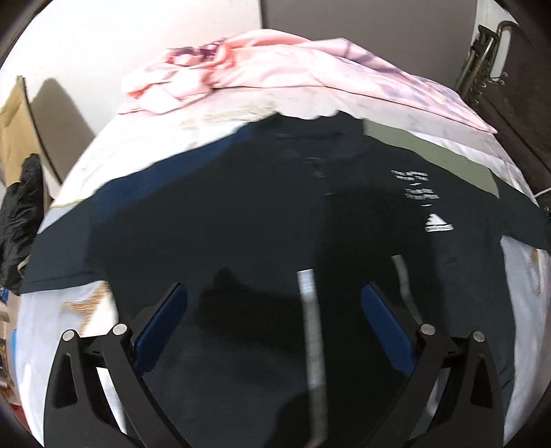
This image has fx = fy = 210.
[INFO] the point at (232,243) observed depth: 0.17 meters
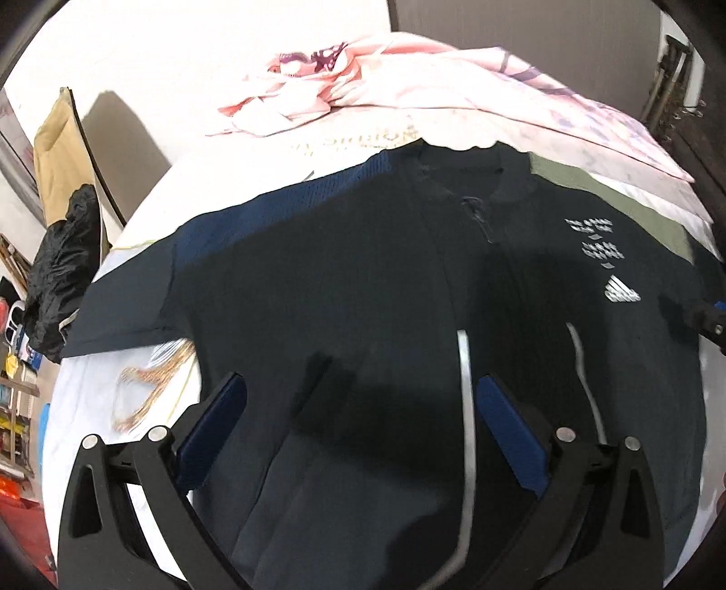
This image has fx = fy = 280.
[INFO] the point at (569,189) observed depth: 0.20 meters
